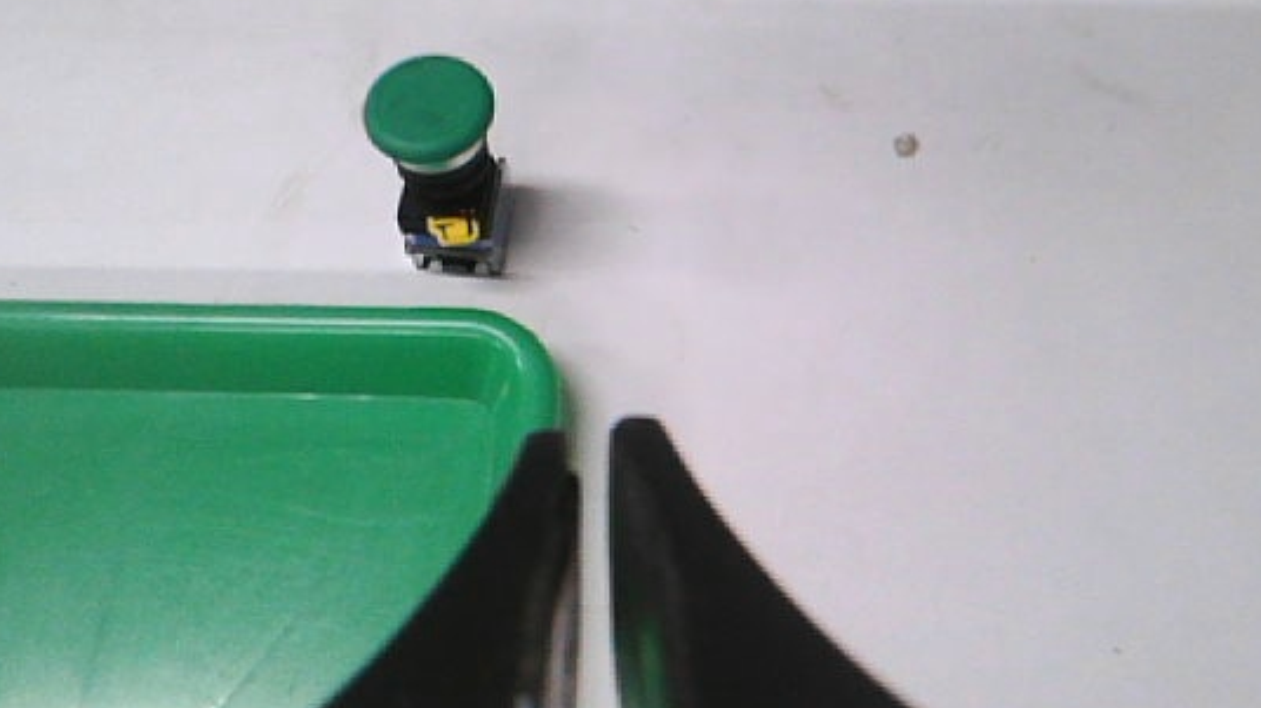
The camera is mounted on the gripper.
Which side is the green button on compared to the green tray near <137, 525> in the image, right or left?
right
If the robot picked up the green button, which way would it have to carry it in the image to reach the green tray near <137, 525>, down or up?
down
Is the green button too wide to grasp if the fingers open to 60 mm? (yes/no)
no
